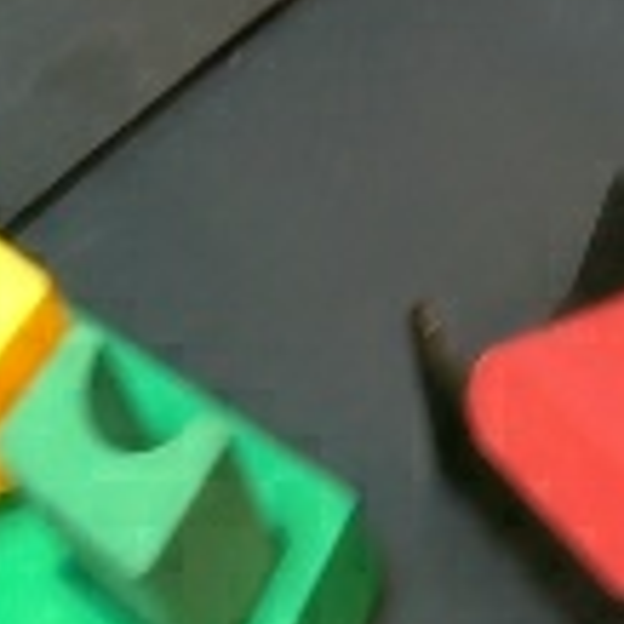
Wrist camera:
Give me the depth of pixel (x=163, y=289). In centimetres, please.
40.1

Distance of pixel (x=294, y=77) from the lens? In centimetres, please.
44.5

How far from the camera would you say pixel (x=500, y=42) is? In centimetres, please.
42.3

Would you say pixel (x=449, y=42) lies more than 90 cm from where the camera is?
No

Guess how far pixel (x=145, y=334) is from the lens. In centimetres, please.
39.1

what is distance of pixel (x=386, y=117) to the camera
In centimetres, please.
41.9

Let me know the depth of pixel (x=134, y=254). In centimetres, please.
41.4

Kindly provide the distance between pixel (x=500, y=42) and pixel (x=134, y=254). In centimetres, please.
18.7

